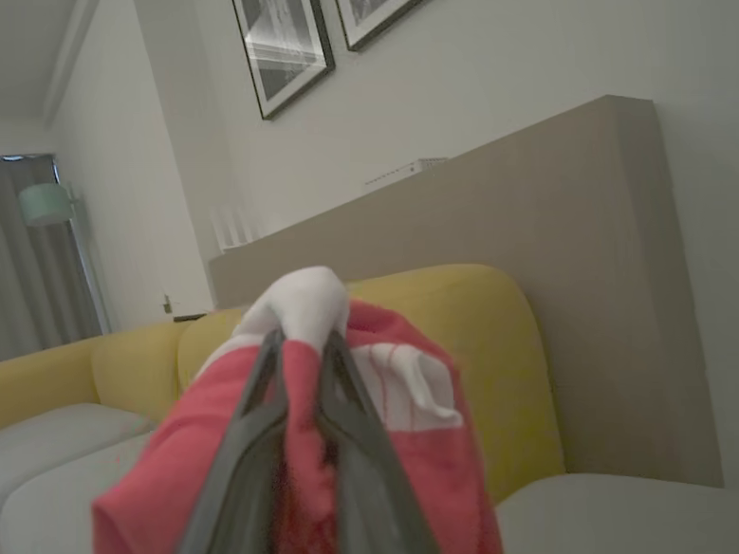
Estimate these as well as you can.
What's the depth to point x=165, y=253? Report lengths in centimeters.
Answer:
Approximately 208.2 centimeters
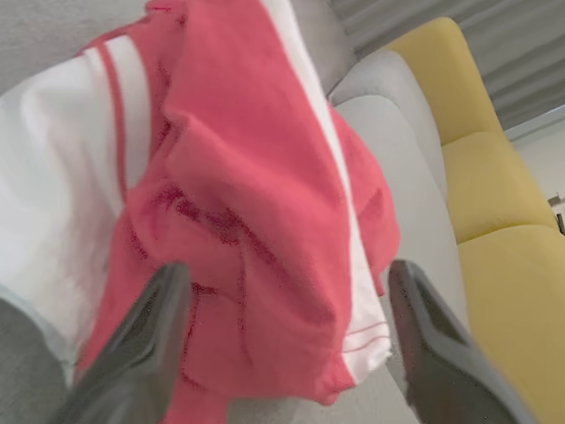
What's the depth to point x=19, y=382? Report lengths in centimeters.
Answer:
Approximately 15.4 centimeters
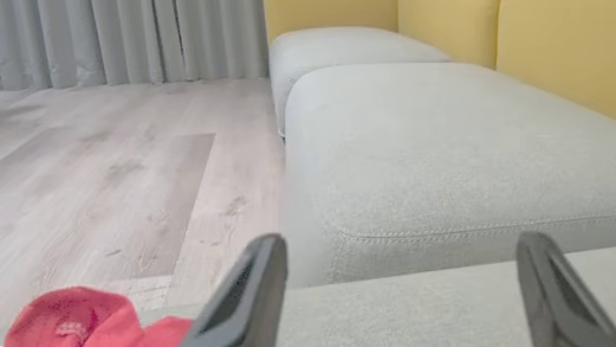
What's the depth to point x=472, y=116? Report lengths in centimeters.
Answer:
Approximately 88.5 centimeters
